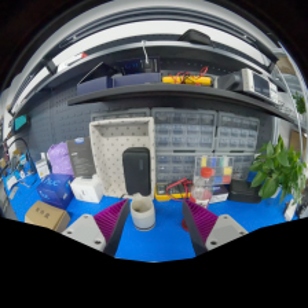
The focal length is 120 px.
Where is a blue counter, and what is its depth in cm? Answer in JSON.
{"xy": [158, 237], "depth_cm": 42.6}
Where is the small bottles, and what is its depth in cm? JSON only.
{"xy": [201, 193], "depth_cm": 38.8}
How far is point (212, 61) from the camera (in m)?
0.527
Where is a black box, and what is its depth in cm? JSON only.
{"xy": [136, 171], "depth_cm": 59.7}
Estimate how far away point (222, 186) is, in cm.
61.3
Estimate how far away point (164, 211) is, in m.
0.575
